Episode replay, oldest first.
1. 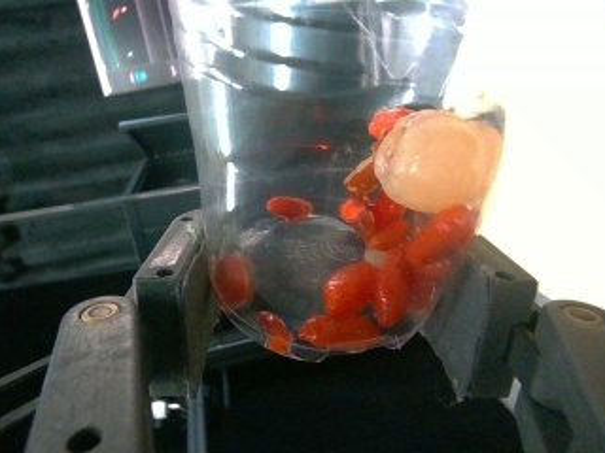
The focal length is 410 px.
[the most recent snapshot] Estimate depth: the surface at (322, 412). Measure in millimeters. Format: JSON {"value_mm": 1166}
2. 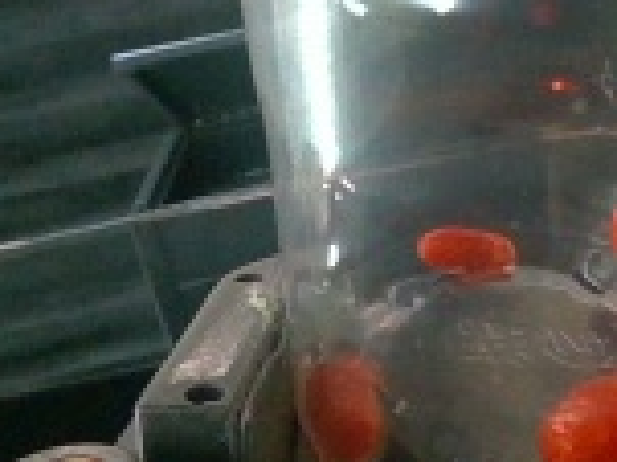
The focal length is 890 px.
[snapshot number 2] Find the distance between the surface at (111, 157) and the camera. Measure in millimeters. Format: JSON {"value_mm": 2081}
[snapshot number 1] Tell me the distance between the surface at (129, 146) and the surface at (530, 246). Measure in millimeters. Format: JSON {"value_mm": 1848}
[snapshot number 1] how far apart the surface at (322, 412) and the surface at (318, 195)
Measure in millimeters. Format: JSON {"value_mm": 1217}
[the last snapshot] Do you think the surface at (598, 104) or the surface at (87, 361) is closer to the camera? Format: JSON {"value": "surface at (598, 104)"}
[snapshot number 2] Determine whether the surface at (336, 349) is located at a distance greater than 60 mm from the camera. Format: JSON {"value": true}
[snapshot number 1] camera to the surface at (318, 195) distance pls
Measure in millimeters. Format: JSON {"value_mm": 73}
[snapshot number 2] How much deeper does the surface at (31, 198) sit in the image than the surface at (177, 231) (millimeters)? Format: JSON {"value_mm": 665}
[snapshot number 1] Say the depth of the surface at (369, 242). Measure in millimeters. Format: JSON {"value_mm": 75}
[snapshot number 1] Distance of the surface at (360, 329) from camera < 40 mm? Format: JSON {"value": false}
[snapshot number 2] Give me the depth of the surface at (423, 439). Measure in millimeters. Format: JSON {"value_mm": 78}
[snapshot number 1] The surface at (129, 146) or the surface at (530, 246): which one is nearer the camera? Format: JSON {"value": "surface at (530, 246)"}
